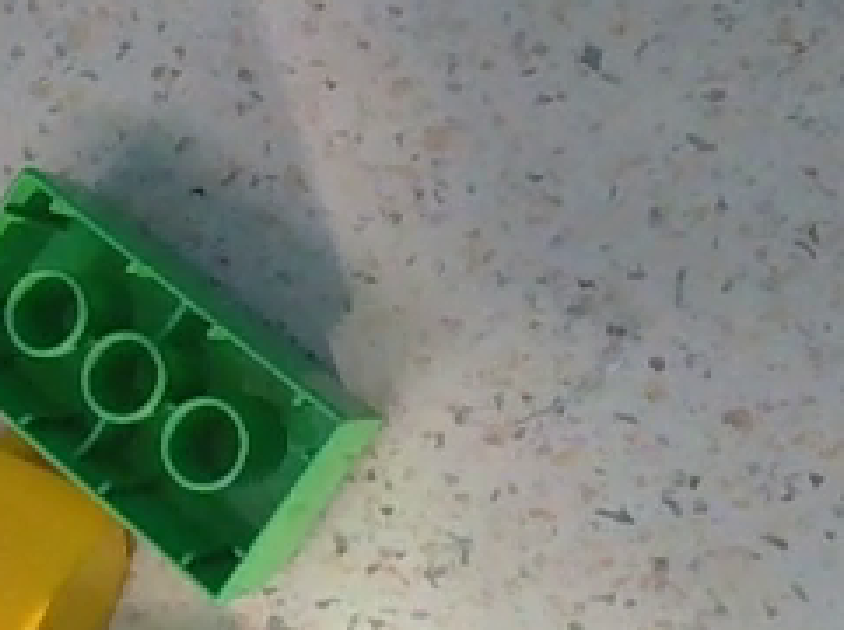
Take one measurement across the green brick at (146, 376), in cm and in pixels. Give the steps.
True size ~ 3.4 cm
Endpoints: (70, 473), (216, 289)
Size in the image = sqrt((216 - 70)**2 + (473 - 289)**2) = 235 px
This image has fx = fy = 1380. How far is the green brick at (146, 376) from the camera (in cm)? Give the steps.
Depth = focal length * true size / size in the image = 1380 * 3.4 / 235 = 20.0 cm
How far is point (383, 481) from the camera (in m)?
0.208
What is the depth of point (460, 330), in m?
0.209
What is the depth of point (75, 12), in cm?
23.4
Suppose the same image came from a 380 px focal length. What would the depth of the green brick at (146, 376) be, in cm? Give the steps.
Depth = focal length * true size / size in the image = 380 * 3.4 / 235 = 5.5 cm
